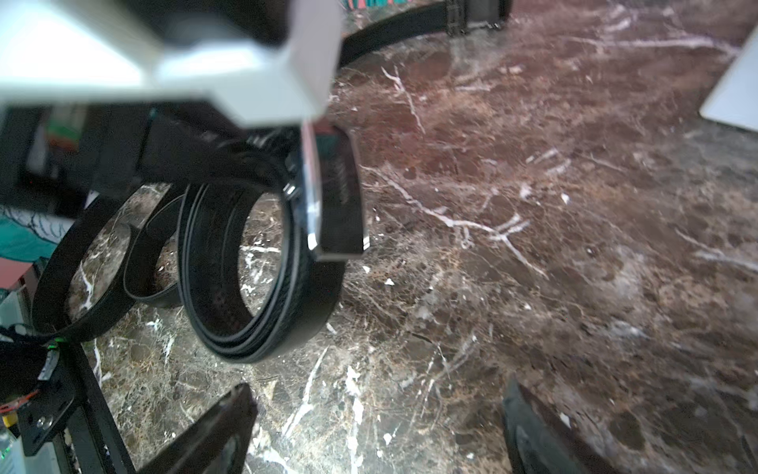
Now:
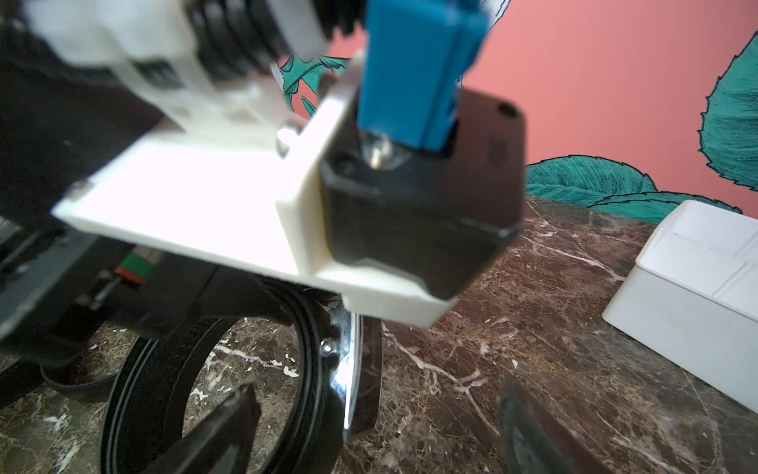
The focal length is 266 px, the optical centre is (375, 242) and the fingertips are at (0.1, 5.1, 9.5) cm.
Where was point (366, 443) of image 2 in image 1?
[399, 302]
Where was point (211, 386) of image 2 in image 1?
[255, 280]
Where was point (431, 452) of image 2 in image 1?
[465, 300]
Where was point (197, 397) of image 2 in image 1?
[246, 290]
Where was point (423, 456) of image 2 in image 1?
[457, 304]
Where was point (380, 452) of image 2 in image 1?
[414, 307]
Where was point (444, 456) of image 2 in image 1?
[480, 301]
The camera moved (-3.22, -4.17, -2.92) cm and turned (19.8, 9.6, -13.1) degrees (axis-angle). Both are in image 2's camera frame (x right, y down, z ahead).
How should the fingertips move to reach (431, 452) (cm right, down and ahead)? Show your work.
Match in image 1: (465, 300)
Lens distortion: small, but non-square pixels can throw off triangulation
Depth by eye: about 21.8 cm
Right of the camera: about 4.6 cm
Down from the camera: about 16.0 cm
Offset = (right, down, depth) - fingertips = (4.6, 16.0, 21.8) - (0.1, 5.1, 9.5) = (4.5, 10.9, 12.3) cm
Would closing now pinch that exact spot? no
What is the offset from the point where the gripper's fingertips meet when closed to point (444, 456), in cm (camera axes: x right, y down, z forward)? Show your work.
Match in image 1: (480, 301)
Lens distortion: small, but non-square pixels can throw off triangulation
Depth by eye: about 21.6 cm
Right of the camera: about 5.6 cm
Down from the camera: about 16.2 cm
Offset = (right, down, depth) - fingertips = (5.6, 16.2, 21.6) - (0.1, 5.1, 9.5) = (5.5, 11.1, 12.1) cm
Would closing now pinch that exact spot? no
